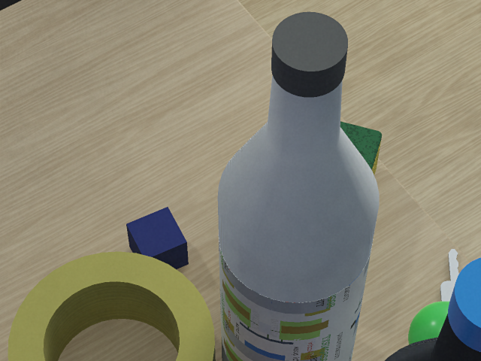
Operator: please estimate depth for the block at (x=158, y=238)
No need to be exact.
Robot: Maybe 30 inches.
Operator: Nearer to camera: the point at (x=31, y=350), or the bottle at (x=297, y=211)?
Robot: That's the bottle at (x=297, y=211).
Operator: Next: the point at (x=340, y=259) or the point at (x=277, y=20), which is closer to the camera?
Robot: Looks like the point at (x=340, y=259).
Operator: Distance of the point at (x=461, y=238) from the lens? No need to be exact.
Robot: Roughly 67 inches.
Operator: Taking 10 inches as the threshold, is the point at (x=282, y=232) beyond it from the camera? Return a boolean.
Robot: True
